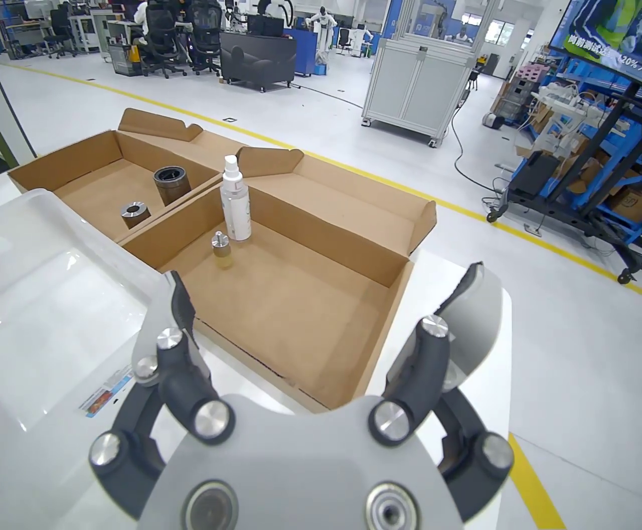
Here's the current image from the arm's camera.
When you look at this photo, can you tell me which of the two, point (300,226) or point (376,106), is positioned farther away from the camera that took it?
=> point (376,106)
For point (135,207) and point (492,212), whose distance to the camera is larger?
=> point (492,212)
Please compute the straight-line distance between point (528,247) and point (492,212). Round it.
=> 0.3 m
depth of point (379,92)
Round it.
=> 2.7 m
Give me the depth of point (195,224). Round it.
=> 0.4 m
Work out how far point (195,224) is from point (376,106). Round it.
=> 3.1 m
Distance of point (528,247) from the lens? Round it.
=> 1.5 m
